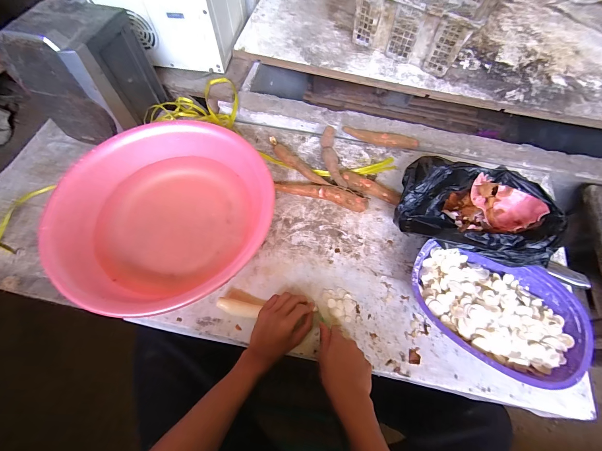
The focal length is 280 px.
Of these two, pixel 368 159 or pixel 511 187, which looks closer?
pixel 511 187

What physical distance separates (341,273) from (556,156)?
26.72 inches

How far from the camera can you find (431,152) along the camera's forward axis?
76.3 cm

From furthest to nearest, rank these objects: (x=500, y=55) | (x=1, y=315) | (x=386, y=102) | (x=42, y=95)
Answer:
(x=386, y=102) → (x=1, y=315) → (x=500, y=55) → (x=42, y=95)

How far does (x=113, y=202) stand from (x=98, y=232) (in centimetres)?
7.3

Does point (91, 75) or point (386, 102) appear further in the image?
point (386, 102)

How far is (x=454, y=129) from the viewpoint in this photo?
159.3cm

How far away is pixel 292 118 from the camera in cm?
79.4

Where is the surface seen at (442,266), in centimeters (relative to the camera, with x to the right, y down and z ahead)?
(28.0, 8.1, 55.3)

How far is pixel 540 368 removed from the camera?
0.48 meters

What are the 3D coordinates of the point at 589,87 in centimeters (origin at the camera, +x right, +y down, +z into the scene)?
(85.3, -40.8, 82.3)

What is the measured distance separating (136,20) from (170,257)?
2.086 feet

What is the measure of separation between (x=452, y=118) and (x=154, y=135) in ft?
5.15

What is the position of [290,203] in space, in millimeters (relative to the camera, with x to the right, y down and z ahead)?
(-25, -53, 669)

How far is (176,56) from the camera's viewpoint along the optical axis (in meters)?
0.80

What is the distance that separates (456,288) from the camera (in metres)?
0.53

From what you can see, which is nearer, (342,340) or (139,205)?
(342,340)

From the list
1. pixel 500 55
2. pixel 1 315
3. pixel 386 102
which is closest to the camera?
pixel 500 55

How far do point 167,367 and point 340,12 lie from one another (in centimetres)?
116.8

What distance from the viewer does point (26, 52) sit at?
1.771 ft

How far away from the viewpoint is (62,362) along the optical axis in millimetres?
1025

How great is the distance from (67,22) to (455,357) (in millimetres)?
1011

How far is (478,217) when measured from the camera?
565 mm
